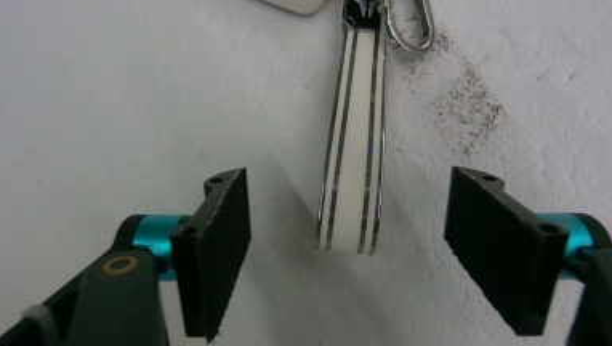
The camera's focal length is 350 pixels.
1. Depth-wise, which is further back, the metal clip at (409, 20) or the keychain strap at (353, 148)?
The metal clip.
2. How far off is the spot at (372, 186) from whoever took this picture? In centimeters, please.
About 9.7 centimeters.
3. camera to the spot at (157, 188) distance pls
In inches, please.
About 4.8 inches.
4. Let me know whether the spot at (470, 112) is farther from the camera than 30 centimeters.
No.
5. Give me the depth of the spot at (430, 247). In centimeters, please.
About 11.4 centimeters.
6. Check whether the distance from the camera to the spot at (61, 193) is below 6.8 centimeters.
No.
